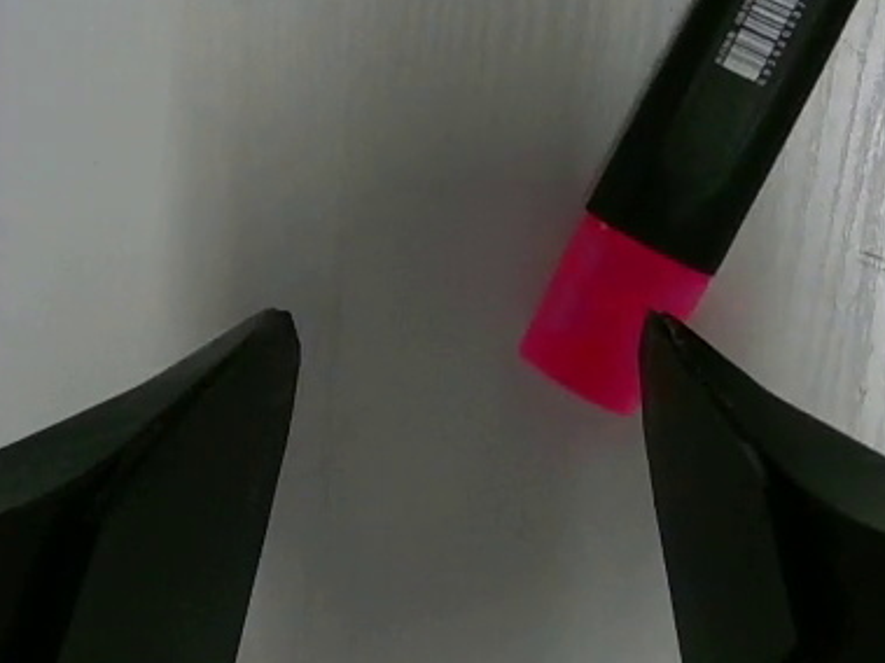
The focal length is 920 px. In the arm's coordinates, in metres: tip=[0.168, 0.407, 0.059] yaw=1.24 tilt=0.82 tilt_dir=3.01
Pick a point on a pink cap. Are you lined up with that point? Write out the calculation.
Pink cap: at (612, 313)
Spot straight below the gripper: (516, 293)
Error right in the picture ≈ 0.022 m
Error up in the picture ≈ -0.001 m
Picture right, in the arm's axes = (cos(yaw), sin(yaw)) = (cos(1.24), sin(1.24)) = (0.325, 0.946)
Picture up, in the arm's axes = (-sin(yaw), cos(yaw)) = (-0.946, 0.325)
Move = error right · picture right + error up · picture up = 0.022 · (0.325, 0.946) + (-0.001) · (-0.946, 0.325) = (0.008, 0.020) m
Goal = tip + move = (0.168, 0.407) + (0.008, 0.020) = (0.176, 0.427) m
Distance to move = √(0.008² + 0.020²) = 0.022 m
Lined up (within 0.02 m)? 0.022 ≥ 0.02, so no
